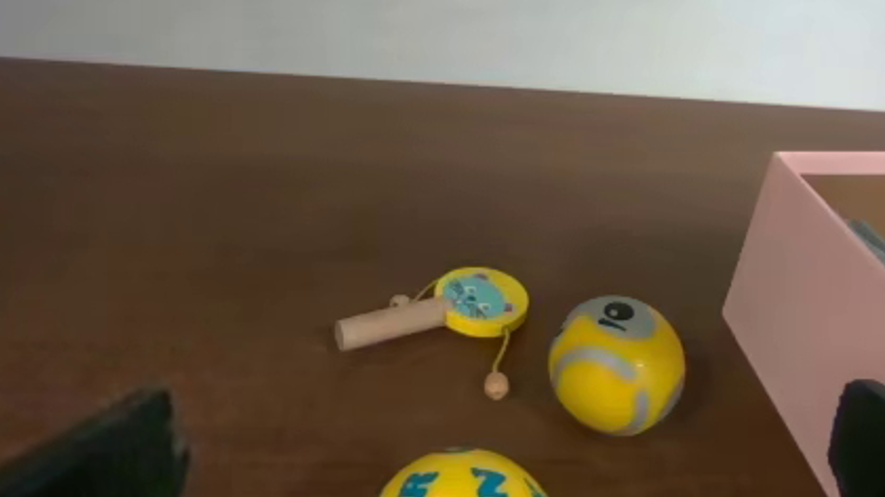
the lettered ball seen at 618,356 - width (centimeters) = 5.6
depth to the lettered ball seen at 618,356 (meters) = 0.272
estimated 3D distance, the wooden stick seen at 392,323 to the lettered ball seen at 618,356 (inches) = 4.6
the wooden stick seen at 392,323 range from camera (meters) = 0.331
